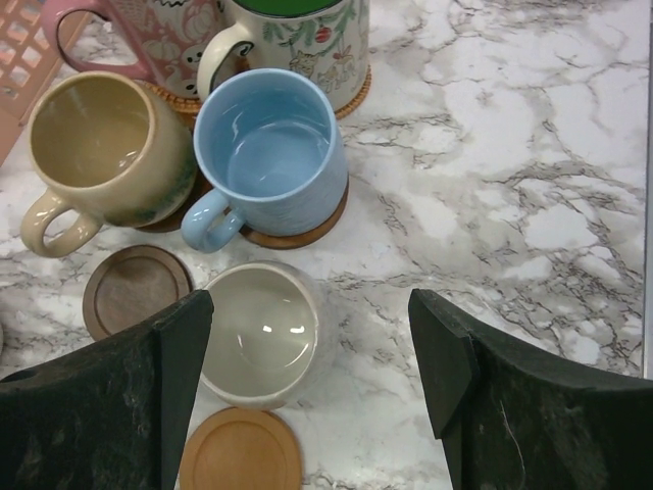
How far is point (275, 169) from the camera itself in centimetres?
33.8

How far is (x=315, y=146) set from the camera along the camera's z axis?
32.9 centimetres

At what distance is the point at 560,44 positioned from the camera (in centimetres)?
37.0

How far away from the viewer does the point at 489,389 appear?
0.080m

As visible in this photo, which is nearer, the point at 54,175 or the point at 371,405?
the point at 54,175

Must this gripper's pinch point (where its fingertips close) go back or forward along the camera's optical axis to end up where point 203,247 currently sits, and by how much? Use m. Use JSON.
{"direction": "forward", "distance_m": 0.128}

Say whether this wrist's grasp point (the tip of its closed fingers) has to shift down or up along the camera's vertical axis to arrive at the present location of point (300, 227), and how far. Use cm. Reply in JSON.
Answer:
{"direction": "up", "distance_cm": 3.3}

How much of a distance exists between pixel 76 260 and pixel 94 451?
1.037 ft

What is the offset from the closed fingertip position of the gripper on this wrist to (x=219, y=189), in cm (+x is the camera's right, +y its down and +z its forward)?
(-6.0, -5.4, 9.8)

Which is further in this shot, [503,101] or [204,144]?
[503,101]

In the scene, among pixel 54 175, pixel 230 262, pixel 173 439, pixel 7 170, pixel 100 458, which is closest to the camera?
pixel 100 458

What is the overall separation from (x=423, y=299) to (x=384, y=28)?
0.337 meters

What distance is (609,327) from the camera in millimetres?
312

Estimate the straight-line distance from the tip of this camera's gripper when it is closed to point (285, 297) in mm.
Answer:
171

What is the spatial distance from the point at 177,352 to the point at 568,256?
320mm

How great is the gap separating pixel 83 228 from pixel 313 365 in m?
0.203

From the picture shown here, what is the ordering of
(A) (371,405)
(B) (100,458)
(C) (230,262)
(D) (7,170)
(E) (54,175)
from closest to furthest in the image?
(B) (100,458) < (E) (54,175) < (A) (371,405) < (C) (230,262) < (D) (7,170)

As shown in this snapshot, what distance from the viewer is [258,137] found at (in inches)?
13.13

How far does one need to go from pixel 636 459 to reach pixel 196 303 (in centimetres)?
11.5

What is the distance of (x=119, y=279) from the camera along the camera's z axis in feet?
1.069

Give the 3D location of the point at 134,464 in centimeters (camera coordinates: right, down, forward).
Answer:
(-4.3, 4.8, 8.7)

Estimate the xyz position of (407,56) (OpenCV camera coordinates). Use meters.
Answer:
(0.074, -0.177, 0.372)

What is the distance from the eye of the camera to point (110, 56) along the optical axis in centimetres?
38.2

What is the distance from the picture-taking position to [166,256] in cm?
32.8

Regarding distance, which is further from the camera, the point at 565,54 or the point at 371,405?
the point at 565,54

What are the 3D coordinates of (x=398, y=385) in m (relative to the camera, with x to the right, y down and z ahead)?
(0.054, 0.106, 0.307)

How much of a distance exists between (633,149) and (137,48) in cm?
41.4
